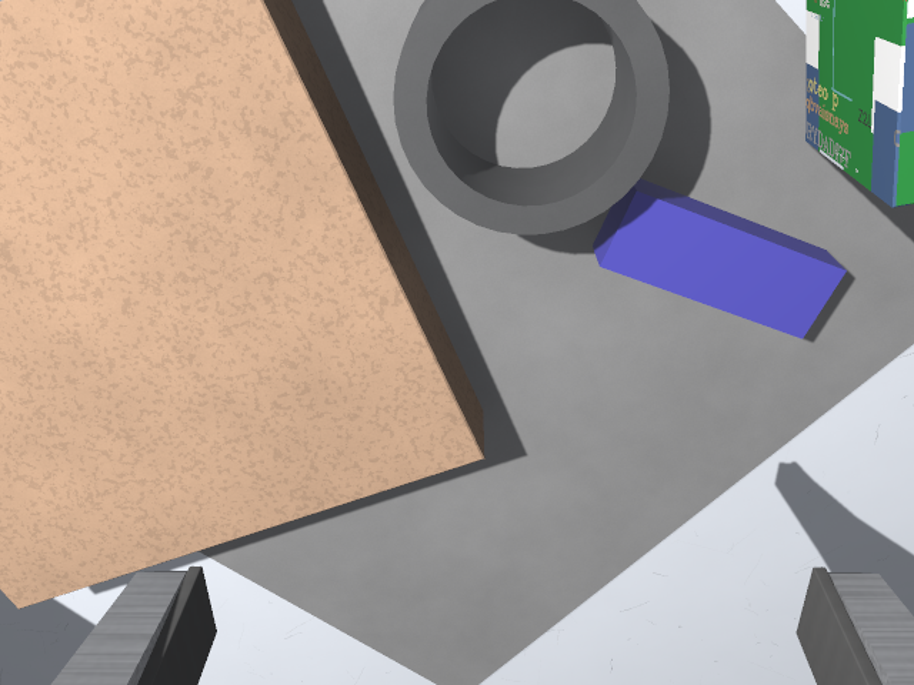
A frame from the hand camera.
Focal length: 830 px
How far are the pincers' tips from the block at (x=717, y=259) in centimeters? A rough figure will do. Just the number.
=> 29
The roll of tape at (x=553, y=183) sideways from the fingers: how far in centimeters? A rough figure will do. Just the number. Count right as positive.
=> 2
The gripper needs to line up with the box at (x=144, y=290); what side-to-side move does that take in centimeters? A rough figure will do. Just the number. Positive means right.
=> -14
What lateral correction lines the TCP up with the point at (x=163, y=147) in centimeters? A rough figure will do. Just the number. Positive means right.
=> -12
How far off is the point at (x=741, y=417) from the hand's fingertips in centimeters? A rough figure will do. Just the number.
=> 36
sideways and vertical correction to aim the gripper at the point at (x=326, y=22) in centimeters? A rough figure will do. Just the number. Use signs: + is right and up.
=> (-7, 2)
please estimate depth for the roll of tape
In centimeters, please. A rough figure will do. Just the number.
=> 34
